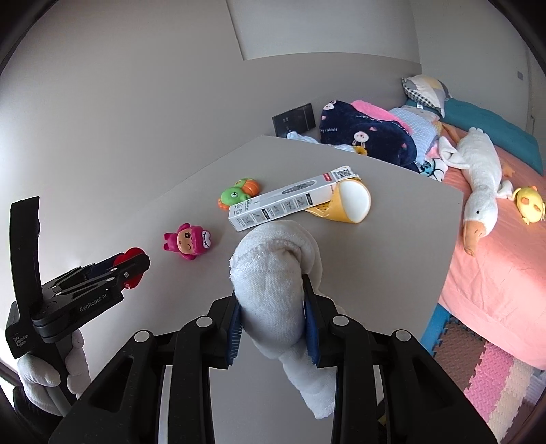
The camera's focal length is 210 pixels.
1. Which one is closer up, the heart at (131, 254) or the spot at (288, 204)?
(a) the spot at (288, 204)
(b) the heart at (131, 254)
(b) the heart at (131, 254)
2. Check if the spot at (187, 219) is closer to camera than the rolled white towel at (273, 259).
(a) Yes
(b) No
(b) No
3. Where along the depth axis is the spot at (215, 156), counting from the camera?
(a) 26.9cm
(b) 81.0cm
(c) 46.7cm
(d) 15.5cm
(c) 46.7cm
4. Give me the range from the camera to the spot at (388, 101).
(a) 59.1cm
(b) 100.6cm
(b) 100.6cm
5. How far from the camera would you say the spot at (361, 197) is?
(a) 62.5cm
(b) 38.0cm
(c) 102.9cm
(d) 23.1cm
(d) 23.1cm
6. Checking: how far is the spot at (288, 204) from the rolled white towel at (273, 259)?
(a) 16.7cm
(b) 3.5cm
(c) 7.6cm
(a) 16.7cm
